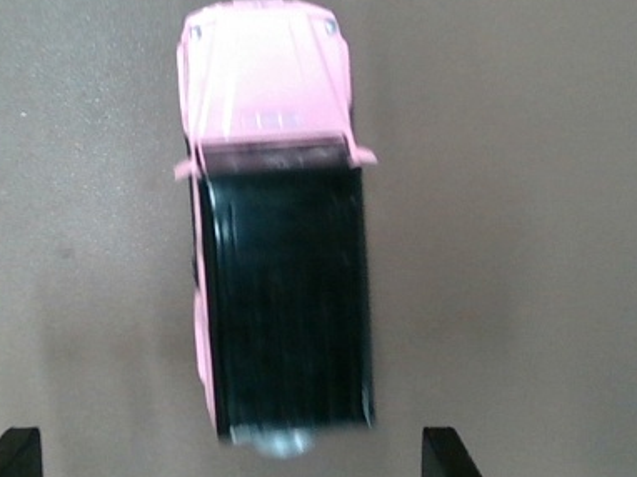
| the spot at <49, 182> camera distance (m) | 0.195 |
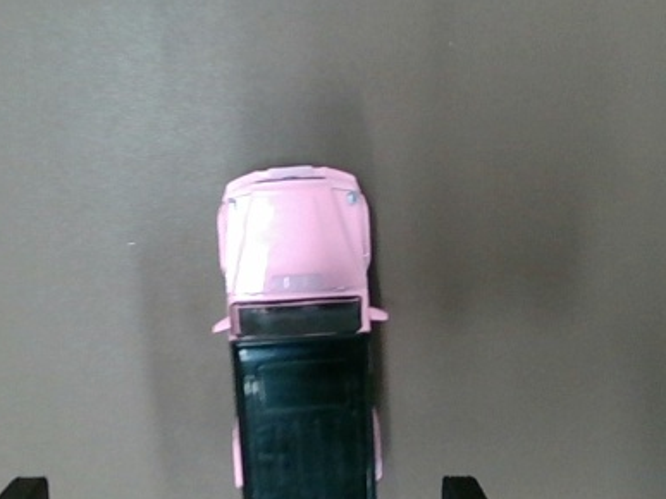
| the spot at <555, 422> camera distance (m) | 0.258 |
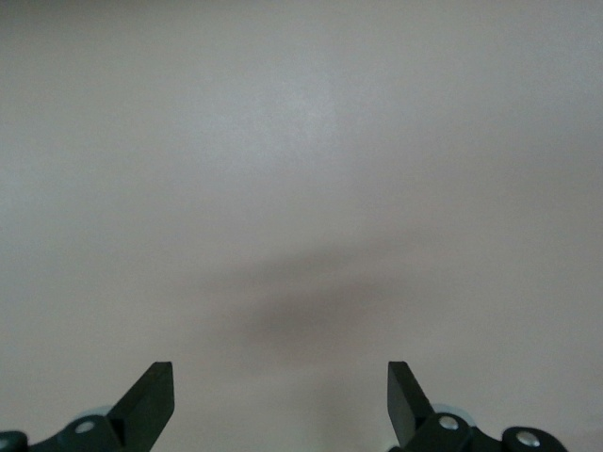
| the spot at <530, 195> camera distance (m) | 0.586 |
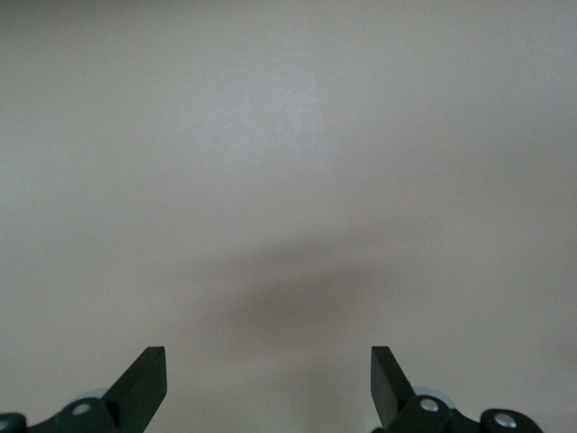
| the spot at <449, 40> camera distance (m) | 0.551 |
